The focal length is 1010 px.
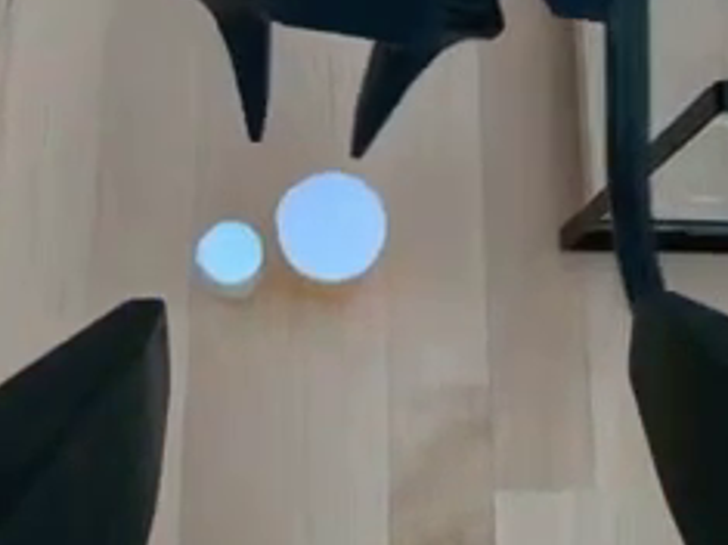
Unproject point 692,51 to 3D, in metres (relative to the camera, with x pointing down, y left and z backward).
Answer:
(-0.104, -0.153, -0.468)

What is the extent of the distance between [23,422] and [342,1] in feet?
0.605

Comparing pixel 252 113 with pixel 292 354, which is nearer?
pixel 252 113

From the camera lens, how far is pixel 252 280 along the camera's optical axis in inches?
16.81

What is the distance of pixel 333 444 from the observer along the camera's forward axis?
1.522ft

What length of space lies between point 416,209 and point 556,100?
9.2 centimetres

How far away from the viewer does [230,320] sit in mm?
470

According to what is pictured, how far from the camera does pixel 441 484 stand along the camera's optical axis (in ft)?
1.524

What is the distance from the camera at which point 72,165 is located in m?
0.477

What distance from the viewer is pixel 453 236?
486mm

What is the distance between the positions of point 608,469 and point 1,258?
0.298 m

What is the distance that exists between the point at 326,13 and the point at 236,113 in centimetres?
25.1

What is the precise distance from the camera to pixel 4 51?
0.484 meters

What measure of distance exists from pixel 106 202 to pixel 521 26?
0.746ft

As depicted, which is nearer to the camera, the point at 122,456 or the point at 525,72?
the point at 122,456

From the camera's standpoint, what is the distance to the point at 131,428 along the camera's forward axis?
0.291 ft

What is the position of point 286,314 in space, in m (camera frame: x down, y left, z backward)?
(0.019, 0.037, -0.473)

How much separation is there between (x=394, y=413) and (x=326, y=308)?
0.188 feet

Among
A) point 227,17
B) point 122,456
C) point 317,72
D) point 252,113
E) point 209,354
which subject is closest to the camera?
point 122,456

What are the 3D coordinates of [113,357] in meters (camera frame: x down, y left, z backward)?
(0.007, 0.022, -0.087)

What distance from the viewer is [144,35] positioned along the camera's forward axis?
0.492m

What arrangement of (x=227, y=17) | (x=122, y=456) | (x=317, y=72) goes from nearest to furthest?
(x=122, y=456)
(x=227, y=17)
(x=317, y=72)
